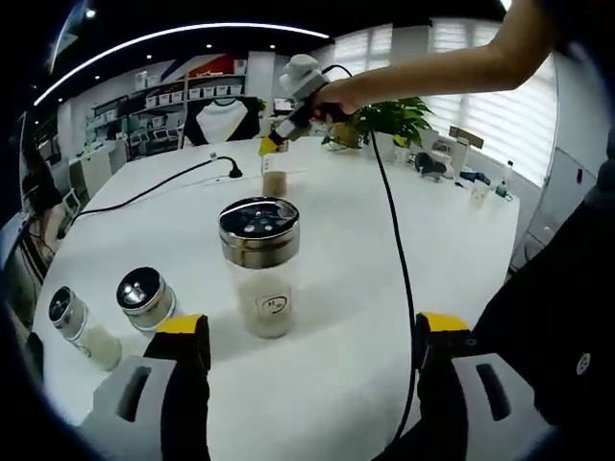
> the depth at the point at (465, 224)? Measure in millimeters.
It's 417 millimeters away.
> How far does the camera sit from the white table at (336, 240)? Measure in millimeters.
Around 314 millimeters.
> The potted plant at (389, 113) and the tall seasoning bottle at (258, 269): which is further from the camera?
That's the potted plant.
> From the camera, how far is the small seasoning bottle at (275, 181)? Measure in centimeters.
About 40.0 centimeters from the camera.
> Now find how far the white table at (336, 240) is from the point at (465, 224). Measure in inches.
Just about 14.6 inches.
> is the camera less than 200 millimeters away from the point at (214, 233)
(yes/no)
no
